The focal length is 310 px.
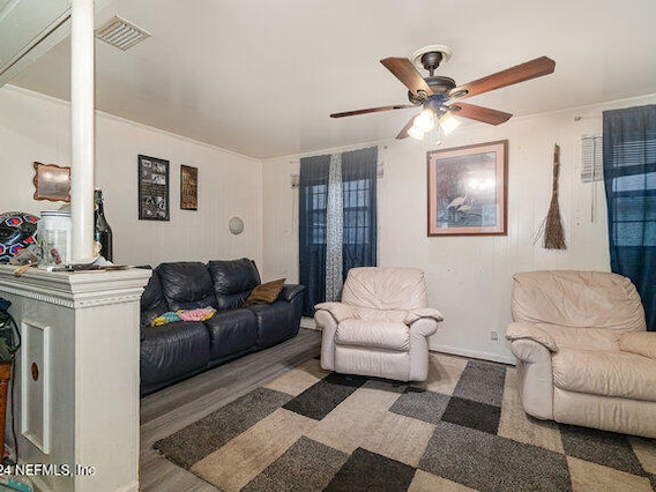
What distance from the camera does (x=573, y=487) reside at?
1.53 m

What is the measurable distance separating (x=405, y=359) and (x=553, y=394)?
3.21 feet

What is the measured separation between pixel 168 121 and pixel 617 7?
364 cm

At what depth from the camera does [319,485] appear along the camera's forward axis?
1.56 m

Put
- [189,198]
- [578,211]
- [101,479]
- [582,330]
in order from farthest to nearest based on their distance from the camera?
[189,198], [578,211], [582,330], [101,479]

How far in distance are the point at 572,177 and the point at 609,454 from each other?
2.27 meters

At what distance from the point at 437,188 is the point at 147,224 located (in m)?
3.25

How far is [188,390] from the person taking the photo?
256cm

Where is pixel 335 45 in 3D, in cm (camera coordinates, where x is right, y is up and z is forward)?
(5, 128, 200)

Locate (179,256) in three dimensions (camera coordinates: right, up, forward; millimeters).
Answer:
(-1786, -133, 3831)

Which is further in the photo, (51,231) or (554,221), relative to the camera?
(554,221)

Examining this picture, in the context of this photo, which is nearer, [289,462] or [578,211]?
[289,462]

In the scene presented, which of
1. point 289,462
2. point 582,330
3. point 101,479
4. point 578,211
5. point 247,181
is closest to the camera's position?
point 101,479

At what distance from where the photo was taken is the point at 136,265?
3.42 meters

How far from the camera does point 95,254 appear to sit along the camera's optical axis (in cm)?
139

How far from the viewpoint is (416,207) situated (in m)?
3.67

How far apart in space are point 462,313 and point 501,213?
114cm

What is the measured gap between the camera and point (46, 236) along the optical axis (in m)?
1.31

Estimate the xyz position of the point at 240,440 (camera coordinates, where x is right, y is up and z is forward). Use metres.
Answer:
(-0.52, -1.18, 1.91)

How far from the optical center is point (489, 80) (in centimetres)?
168

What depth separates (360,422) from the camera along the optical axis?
2.11 metres

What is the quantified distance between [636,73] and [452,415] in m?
2.83

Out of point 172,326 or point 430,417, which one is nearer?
point 430,417
